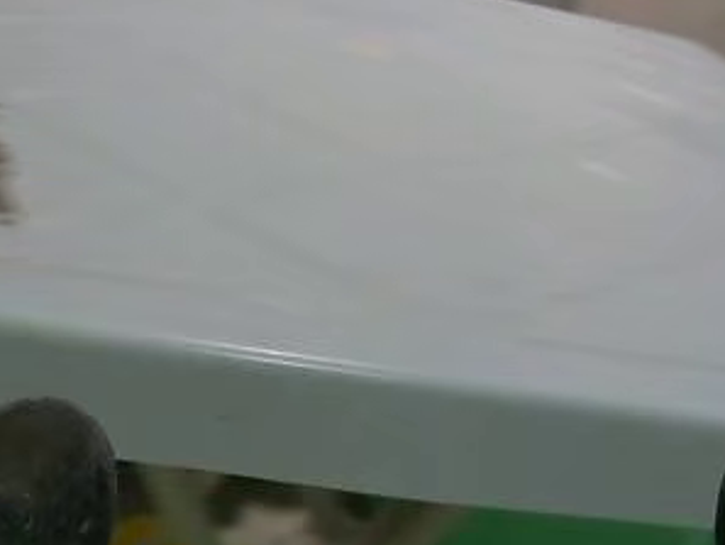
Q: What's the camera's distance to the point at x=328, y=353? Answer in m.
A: I'd estimate 0.282 m.
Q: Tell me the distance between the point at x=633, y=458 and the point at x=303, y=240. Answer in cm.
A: Somewhere around 13.4 cm.
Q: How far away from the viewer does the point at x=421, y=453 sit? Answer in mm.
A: The camera is 286 mm from the point at x=421, y=453.
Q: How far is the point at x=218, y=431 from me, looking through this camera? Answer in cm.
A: Roughly 27.8 cm.
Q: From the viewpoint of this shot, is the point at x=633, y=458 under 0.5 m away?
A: yes
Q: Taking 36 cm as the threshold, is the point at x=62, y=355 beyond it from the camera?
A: no
